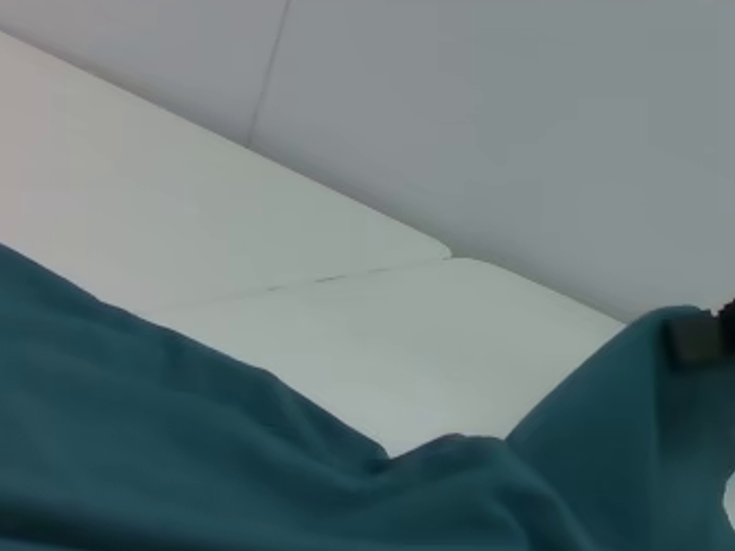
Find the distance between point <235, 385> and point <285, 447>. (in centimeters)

4.5 centimeters.

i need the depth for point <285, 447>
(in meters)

0.496 meters.

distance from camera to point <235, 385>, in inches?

20.9 inches.

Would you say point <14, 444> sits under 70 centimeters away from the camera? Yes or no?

Yes.

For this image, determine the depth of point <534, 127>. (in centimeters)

86.7 centimeters.

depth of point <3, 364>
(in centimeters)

50.0 centimeters.

